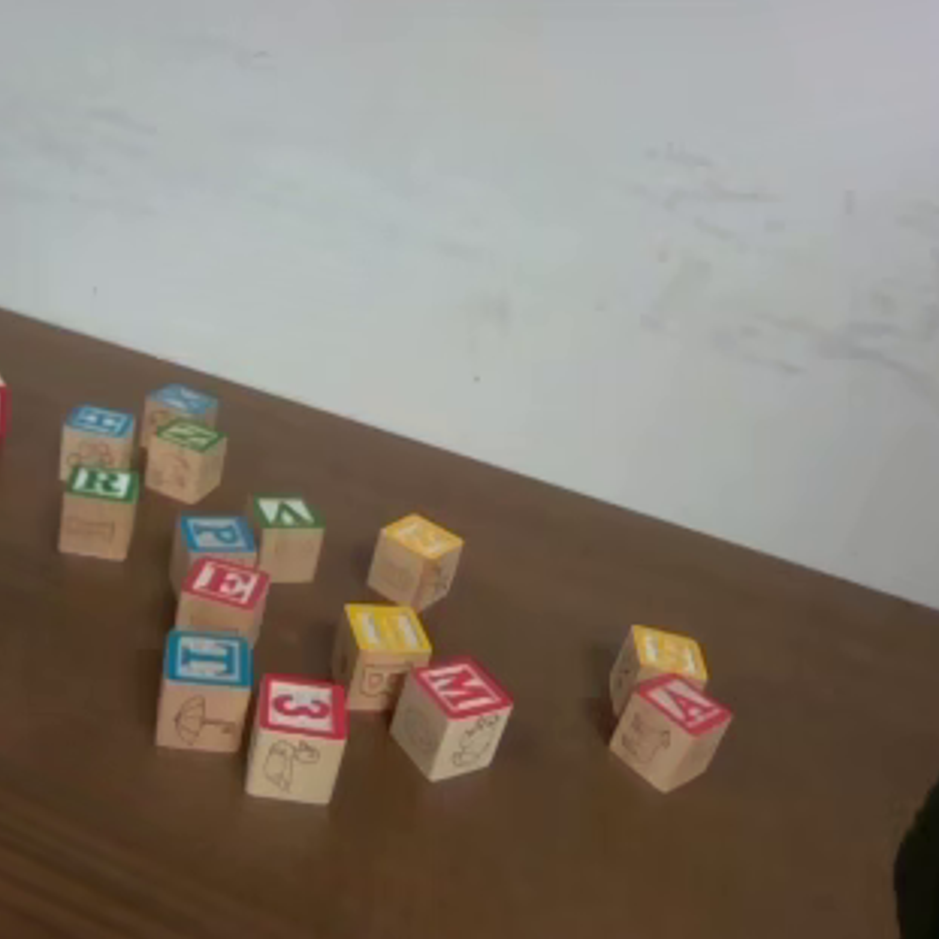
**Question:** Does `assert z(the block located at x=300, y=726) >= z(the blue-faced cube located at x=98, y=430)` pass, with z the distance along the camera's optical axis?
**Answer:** no

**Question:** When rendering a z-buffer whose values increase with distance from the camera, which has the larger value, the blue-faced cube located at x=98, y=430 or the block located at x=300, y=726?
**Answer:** the blue-faced cube

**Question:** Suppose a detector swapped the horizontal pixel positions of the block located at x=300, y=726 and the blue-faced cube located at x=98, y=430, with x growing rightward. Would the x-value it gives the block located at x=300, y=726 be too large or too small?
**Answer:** too small

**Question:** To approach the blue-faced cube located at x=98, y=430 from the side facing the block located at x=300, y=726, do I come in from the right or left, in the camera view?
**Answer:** right

